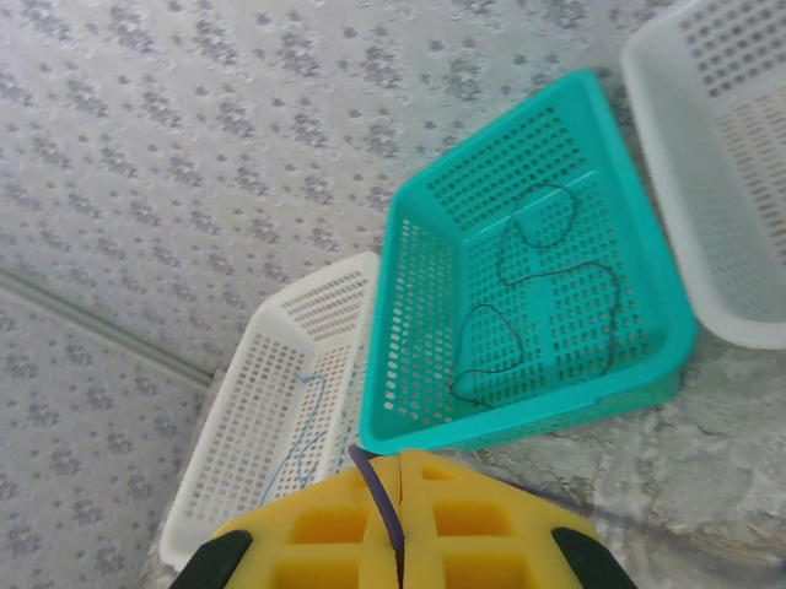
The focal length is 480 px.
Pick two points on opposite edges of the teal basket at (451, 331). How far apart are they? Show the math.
Physical size: about 25.8 cm
Edges: (373, 329), (656, 223)
Apparent size = sqrt((656 - 373)^2 + (329 - 223)^2) = 302 px
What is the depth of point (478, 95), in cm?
51.2
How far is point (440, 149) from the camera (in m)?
0.566
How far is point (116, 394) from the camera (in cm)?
87.2
